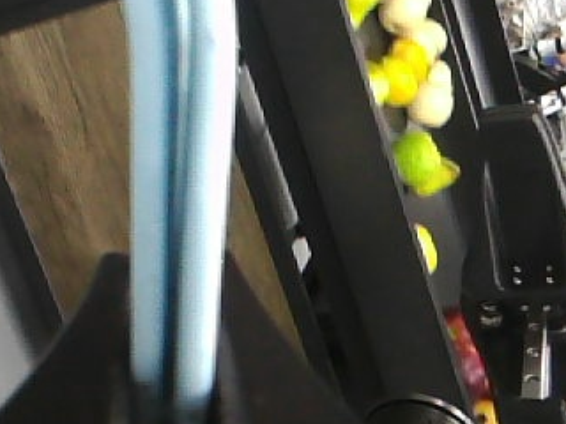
The surface at (345,214) and the surface at (213,221) sit about thirty-nine inches from each other.
The surface at (430,410) and the surface at (39,22) sit about thirty-six inches from each other.
The surface at (69,50) and the surface at (167,414) sit about forty-seven inches from each other.
